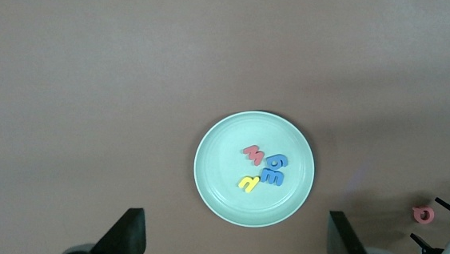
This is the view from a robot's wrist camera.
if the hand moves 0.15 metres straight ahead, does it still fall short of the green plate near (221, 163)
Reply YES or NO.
YES

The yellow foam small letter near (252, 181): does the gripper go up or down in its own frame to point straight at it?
down

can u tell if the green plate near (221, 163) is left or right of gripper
left

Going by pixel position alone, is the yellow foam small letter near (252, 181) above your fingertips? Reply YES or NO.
YES

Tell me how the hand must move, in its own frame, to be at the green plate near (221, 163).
left 52 millimetres / down 64 millimetres / forward 365 millimetres

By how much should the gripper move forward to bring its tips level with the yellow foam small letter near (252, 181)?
approx. 362 millimetres

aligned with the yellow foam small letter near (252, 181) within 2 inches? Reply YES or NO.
NO

